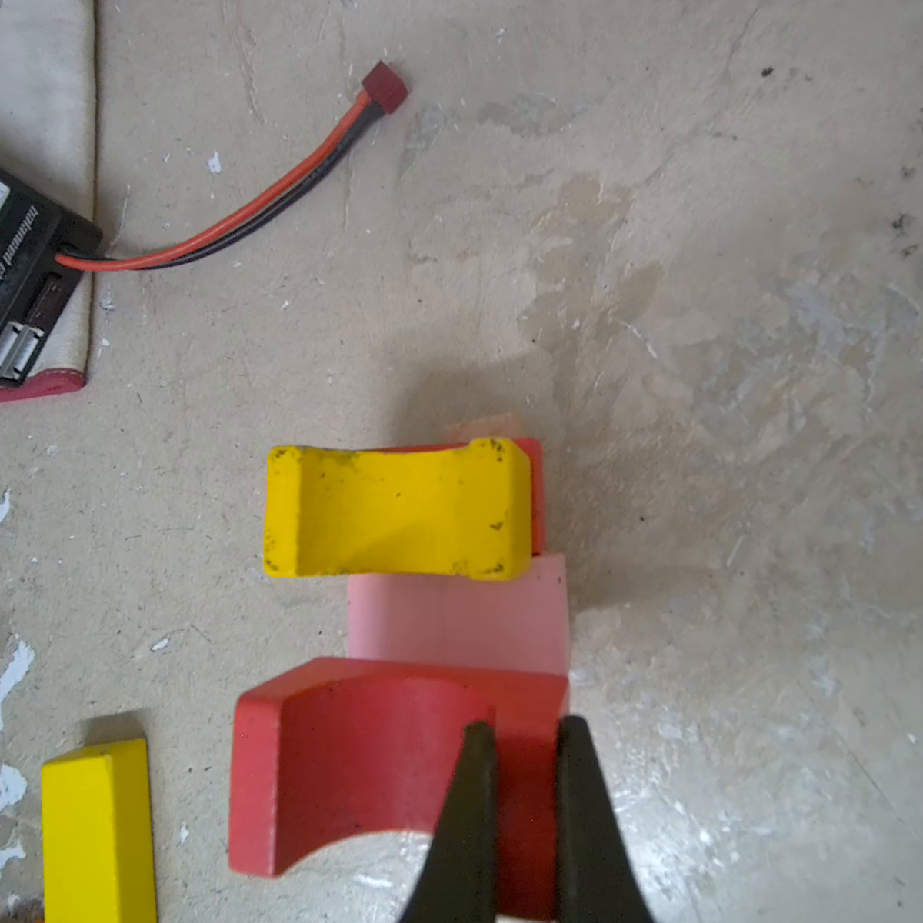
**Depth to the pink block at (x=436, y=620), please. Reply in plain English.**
The camera sees the pink block at (x=436, y=620) at a depth of 5.5 inches.

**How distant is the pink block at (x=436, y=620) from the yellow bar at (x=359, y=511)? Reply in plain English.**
The actual distance between the yellow bar at (x=359, y=511) and the pink block at (x=436, y=620) is close to 1.3 inches.

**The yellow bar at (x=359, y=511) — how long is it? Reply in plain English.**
Judging from the image, the yellow bar at (x=359, y=511) is about 2.4 inches long.

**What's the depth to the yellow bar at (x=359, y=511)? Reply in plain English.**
The yellow bar at (x=359, y=511) has a depth from the camera of 5.1 inches.

